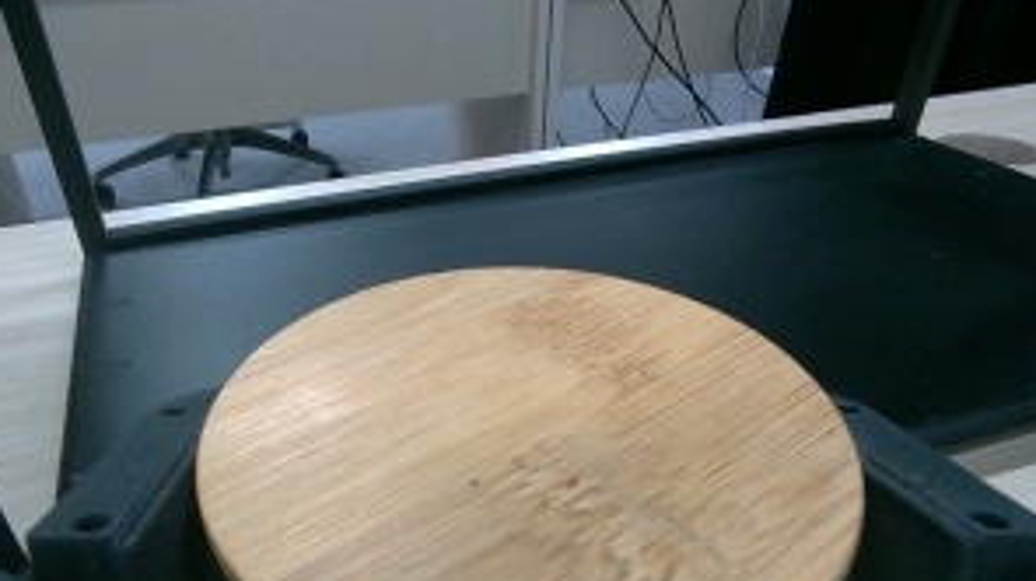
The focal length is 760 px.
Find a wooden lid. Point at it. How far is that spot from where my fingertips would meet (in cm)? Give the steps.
Where the fingertips would meet: at (505, 429), depth ~ 11.4 cm
Wooden lid: at (530, 484), depth ~ 6.3 cm
Ahead = object depth - fingertip depth = 6.3 - 11.4 = -5.1 cm
Right of the fingertips ~ -0.2 cm
Down from the fingertips ~ 0.1 cm
Straight-line distance = sqrt(ahead**2 + right**2 + down**2) = sqrt((-5.1)**2 + (-0.2)**2 + 0.1**2) = 5.1 cm
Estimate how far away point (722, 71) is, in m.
1.642
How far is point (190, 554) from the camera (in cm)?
7.6
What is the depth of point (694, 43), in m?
1.587
